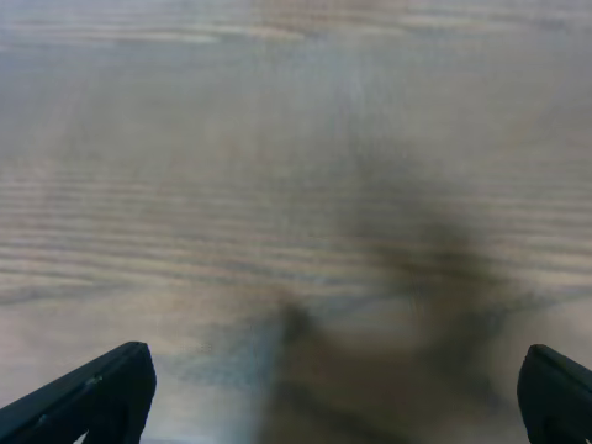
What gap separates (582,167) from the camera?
202 mm

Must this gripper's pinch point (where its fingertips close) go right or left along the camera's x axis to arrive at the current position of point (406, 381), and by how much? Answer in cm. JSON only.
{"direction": "right", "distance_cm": 4.0}

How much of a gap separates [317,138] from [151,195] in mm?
99

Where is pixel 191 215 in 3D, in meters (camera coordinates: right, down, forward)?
(-0.055, -0.004, 0.222)

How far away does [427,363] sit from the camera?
0.17m

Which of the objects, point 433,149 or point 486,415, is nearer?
point 486,415

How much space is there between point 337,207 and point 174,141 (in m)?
0.11

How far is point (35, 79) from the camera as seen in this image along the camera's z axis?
0.955 ft

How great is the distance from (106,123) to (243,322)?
0.527ft

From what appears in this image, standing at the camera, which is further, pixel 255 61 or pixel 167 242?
pixel 255 61

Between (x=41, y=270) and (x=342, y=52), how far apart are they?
0.22 meters

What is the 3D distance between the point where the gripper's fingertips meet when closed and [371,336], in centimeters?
8.9

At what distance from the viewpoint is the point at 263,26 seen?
28.8cm

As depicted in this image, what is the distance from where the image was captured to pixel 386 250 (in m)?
0.20

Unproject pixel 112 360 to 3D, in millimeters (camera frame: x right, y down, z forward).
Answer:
(-37, 29, 86)

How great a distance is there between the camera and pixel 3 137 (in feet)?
0.88

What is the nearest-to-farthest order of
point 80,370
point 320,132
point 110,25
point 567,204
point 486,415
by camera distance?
point 80,370, point 486,415, point 567,204, point 320,132, point 110,25

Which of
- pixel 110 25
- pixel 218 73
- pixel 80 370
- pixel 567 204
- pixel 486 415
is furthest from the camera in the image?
pixel 110 25

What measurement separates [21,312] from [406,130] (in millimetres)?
223

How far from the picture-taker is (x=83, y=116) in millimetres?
268

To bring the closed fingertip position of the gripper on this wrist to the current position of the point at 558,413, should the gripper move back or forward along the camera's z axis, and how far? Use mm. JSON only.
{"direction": "back", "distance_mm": 19}

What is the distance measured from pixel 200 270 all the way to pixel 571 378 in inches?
6.59

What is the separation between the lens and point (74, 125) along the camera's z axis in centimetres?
26.5

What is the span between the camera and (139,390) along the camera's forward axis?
0.10 m

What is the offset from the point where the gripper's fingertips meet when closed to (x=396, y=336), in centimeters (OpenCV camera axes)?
(3.8, 1.7, 8.2)

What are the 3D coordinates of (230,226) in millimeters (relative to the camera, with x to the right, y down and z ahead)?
(-34, 2, 215)

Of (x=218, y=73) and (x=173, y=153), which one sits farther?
(x=218, y=73)
